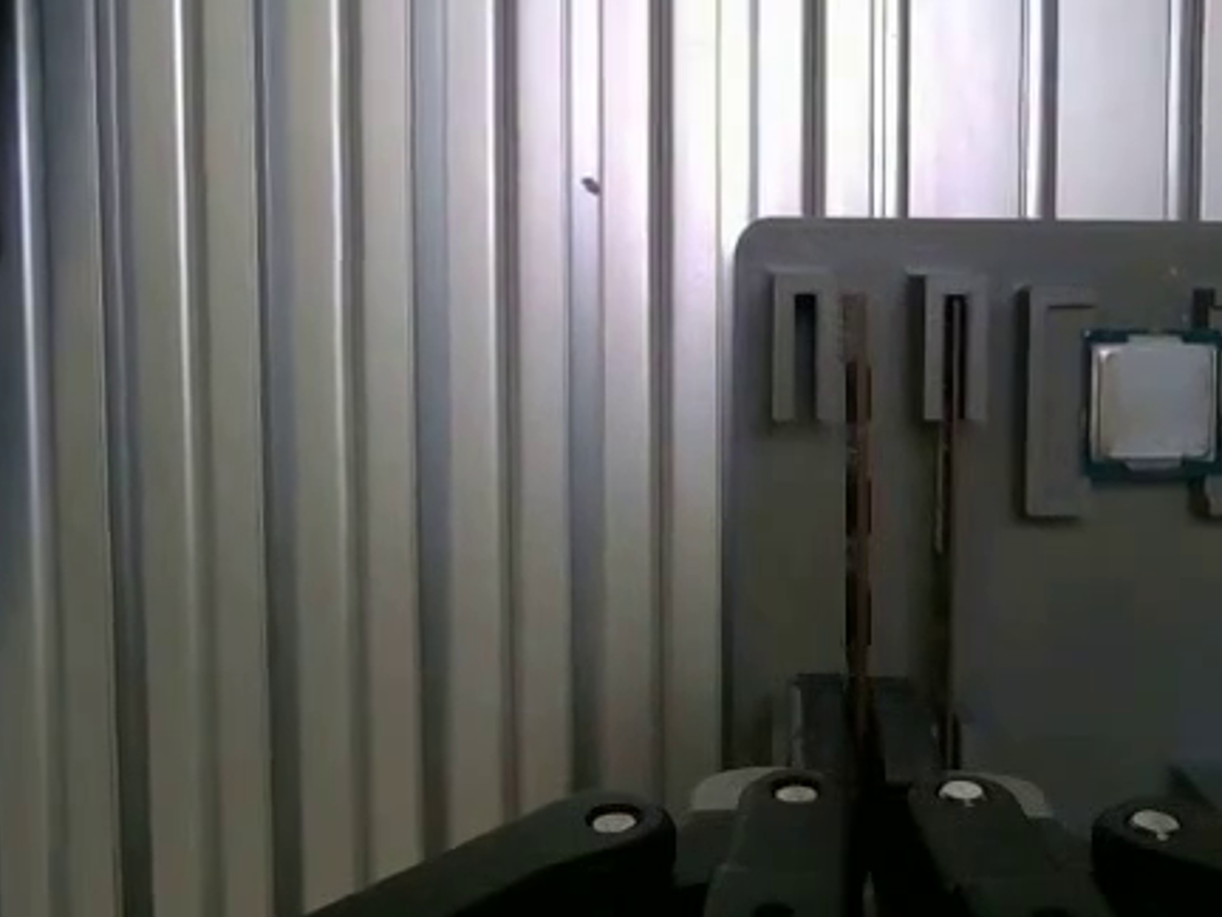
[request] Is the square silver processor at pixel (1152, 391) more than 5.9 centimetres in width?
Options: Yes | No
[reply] No
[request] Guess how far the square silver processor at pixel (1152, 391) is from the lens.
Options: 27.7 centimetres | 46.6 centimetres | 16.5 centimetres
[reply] 27.7 centimetres
